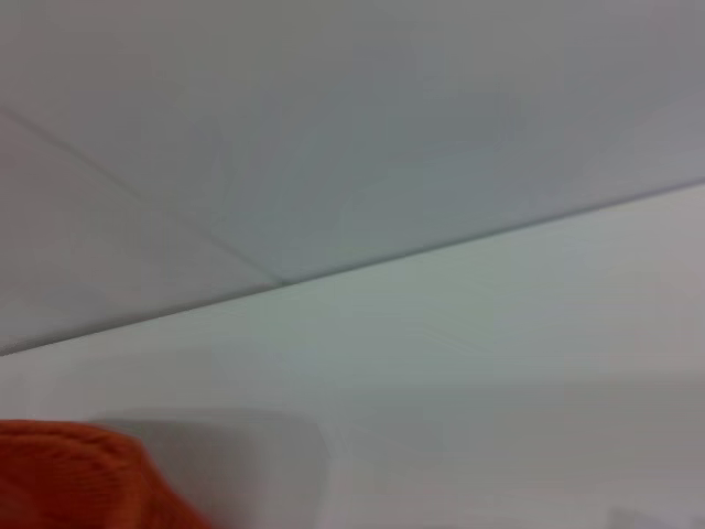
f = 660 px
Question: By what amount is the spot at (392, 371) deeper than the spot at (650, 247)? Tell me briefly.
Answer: That's about 62 millimeters.

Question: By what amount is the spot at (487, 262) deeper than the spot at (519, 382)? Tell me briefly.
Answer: That's about 45 millimeters.

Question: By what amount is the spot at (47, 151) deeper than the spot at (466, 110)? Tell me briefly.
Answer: That's about 87 millimeters.

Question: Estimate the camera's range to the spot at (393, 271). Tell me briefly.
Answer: 380 millimeters.

